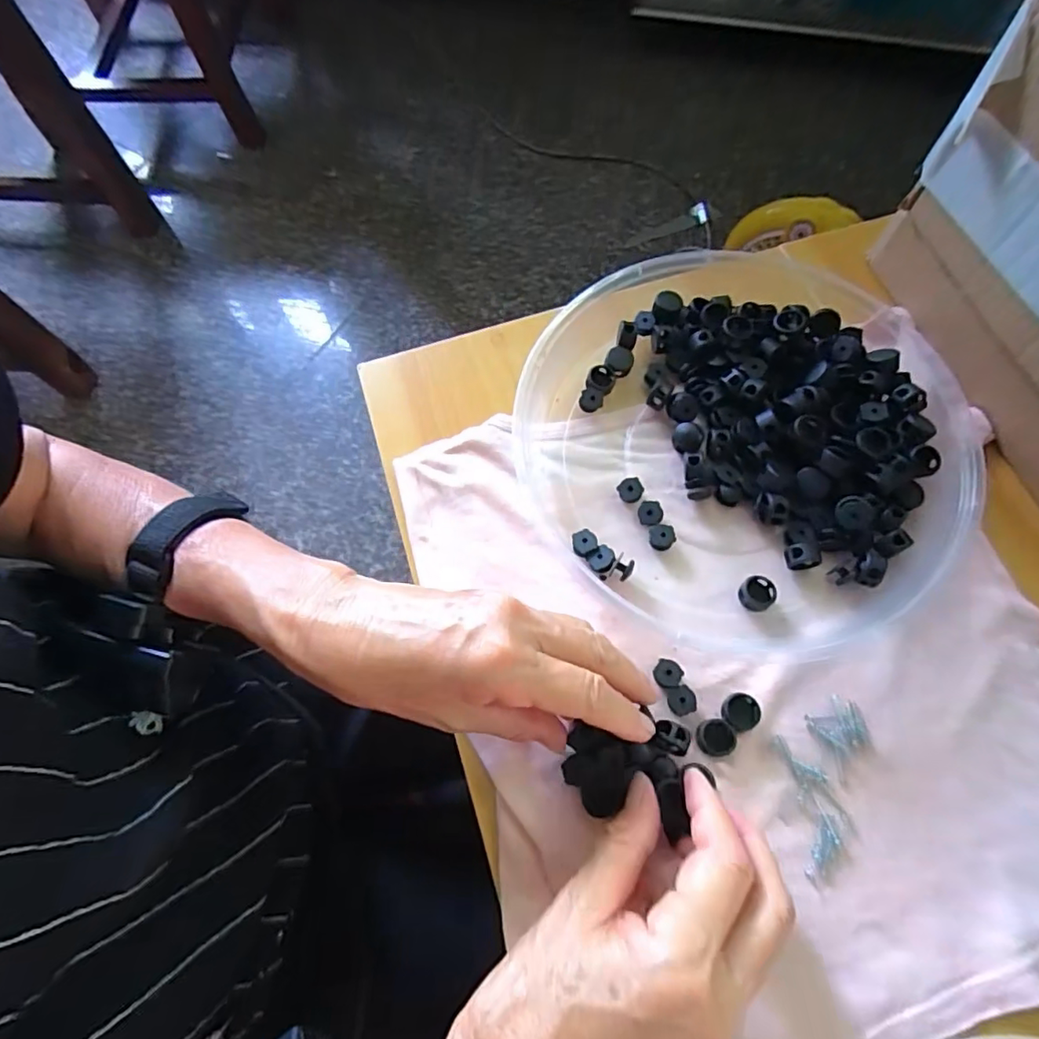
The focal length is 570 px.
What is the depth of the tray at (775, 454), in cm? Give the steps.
Edges: (514, 451), (983, 451)
Real span ≈ 25.8 cm
Apparent span = 983 − 514 = 469 px
Depth = focal length × real span ÷ apparent span = 570 × 25.8 ÷ 469 = 31.4 cm
